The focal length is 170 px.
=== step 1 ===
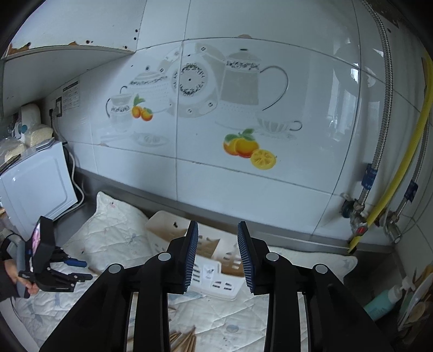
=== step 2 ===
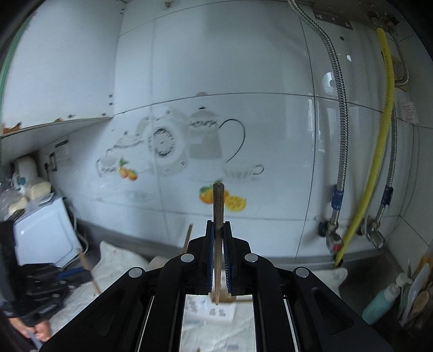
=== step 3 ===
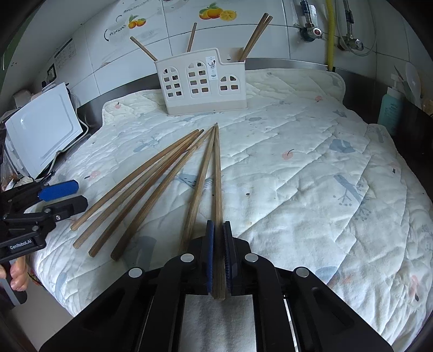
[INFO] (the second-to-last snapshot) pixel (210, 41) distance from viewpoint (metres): 0.241
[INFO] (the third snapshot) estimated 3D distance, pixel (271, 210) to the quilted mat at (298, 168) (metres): 0.067
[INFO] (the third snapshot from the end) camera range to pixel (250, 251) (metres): 0.083
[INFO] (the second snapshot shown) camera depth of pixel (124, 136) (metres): 0.352
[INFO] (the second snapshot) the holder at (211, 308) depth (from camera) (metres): 0.267
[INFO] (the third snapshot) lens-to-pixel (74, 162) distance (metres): 0.289
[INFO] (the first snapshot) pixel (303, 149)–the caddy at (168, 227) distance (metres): 0.296
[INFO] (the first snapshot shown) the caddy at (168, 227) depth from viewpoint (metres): 0.320
